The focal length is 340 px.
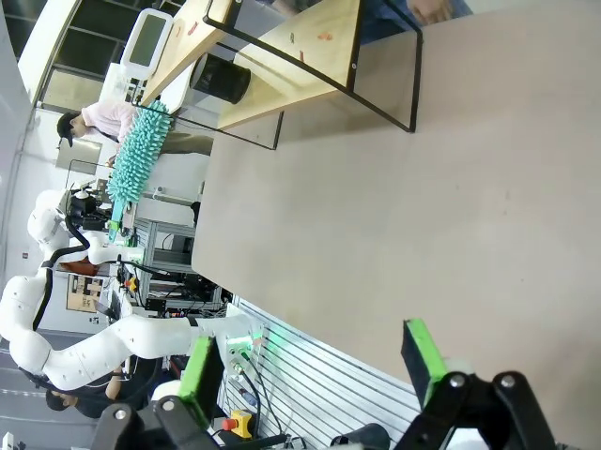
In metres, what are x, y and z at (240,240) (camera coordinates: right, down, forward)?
(-0.159, 0.024, 0.880)

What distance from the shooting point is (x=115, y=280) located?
8.973ft

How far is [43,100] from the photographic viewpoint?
3.847 m

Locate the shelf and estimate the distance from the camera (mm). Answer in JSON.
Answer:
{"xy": [281, 56], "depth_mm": 346}

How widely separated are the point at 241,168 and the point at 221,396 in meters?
0.823

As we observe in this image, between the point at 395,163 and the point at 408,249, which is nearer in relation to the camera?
the point at 408,249

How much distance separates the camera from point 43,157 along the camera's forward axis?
13.793ft

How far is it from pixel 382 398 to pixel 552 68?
0.669 m

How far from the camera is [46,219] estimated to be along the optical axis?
0.811m

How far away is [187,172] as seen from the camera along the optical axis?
390.0cm

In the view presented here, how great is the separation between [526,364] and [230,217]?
0.804m

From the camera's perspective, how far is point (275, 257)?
0.746 metres

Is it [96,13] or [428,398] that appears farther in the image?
[96,13]

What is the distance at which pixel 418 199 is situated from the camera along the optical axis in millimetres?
486

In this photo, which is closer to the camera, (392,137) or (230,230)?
(392,137)

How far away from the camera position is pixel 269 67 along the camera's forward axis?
574 mm

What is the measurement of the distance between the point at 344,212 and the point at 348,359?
0.349 meters

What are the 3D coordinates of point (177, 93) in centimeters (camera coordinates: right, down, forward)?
(-69.3, -77.3, 169.2)
